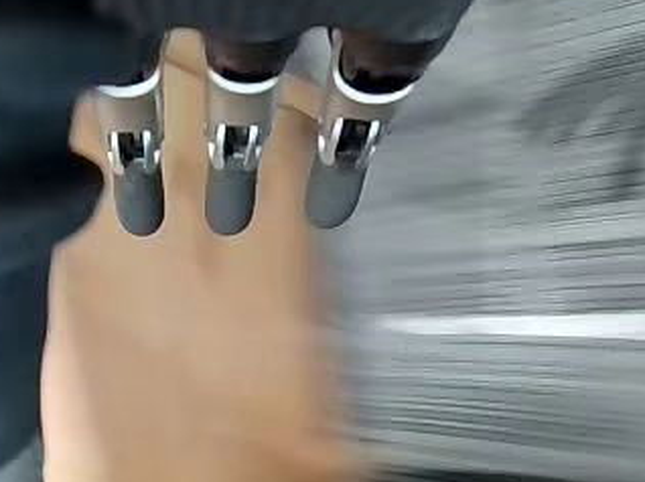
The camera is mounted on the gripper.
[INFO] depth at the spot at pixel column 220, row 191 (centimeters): 18.1
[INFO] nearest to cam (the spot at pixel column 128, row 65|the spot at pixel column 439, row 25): spot at pixel column 128, row 65
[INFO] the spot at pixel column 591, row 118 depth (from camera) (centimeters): 74.0
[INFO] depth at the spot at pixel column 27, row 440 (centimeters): 7.9
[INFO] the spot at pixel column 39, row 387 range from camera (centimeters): 7.9
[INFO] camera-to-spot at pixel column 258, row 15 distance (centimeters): 7.6
